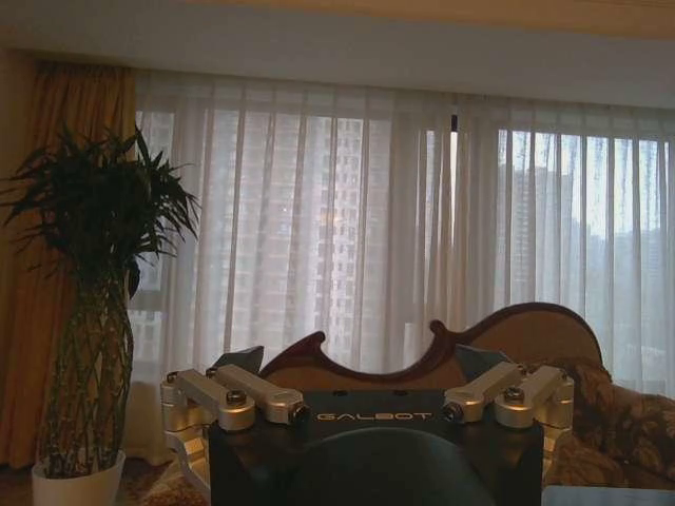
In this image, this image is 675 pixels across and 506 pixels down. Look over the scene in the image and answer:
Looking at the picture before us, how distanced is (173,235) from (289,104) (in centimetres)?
106.9

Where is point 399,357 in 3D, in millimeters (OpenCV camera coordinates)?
(367, 608, 2533)

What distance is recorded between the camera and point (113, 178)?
5.462 ft

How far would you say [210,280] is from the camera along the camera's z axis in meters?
2.494

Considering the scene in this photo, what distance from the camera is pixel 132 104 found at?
95.36 inches

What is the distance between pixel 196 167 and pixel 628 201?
2769 mm

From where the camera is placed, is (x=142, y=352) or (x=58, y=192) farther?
(x=142, y=352)

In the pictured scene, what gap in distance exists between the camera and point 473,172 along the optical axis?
2.668 m

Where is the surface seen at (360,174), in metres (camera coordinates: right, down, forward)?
(0.131, -0.521, 2.588)

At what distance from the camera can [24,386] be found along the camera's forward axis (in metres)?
2.237

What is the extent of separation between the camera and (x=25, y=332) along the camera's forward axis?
225.1cm

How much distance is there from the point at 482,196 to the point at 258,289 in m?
1.528

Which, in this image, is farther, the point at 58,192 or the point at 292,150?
the point at 292,150

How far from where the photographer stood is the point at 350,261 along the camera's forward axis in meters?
2.551

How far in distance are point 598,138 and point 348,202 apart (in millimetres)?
1715

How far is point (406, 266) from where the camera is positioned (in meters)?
2.574

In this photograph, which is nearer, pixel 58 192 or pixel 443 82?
pixel 58 192
